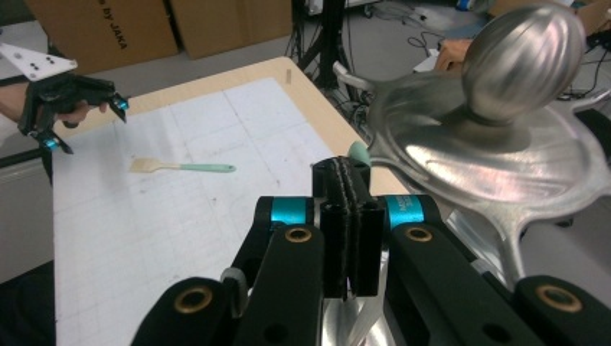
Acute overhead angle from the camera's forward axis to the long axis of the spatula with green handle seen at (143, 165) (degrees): 89
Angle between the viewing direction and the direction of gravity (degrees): 39
